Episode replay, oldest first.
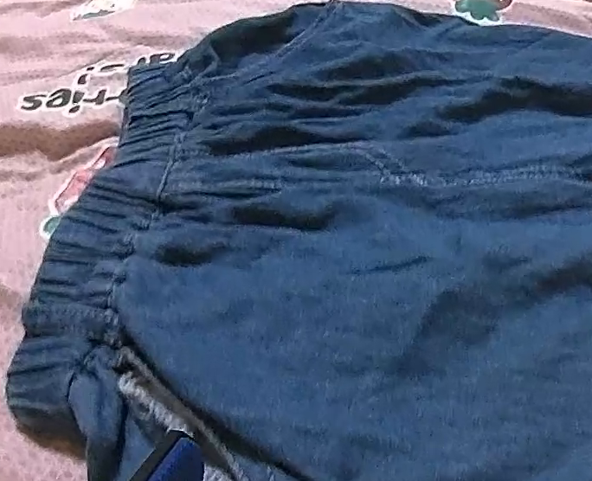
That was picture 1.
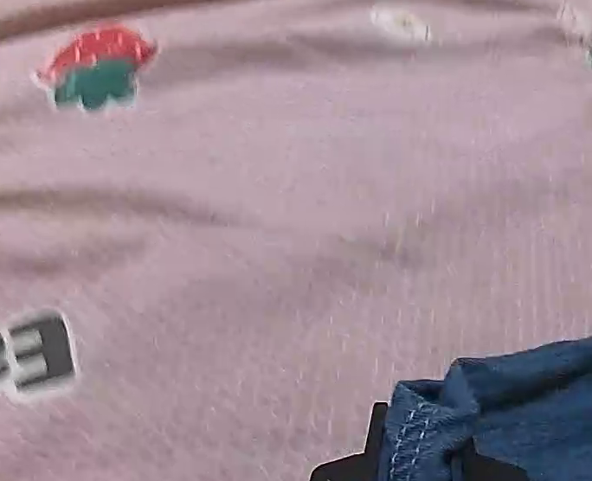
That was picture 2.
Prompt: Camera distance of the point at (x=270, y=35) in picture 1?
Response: About 0.291 metres

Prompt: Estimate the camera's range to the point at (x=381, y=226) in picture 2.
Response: About 0.180 metres

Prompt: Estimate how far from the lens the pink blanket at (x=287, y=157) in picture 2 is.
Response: About 0.194 metres

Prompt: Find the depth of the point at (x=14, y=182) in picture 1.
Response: About 0.255 metres

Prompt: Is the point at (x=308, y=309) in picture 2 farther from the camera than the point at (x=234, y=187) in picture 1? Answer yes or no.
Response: No

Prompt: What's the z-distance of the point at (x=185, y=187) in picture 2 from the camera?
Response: About 0.179 metres

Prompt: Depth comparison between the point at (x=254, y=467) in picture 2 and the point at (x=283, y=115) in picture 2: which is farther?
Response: The point at (x=283, y=115) in picture 2

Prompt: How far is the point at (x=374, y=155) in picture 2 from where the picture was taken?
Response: About 0.201 metres

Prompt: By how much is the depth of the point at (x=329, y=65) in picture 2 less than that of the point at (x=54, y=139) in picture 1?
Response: 0.042 metres

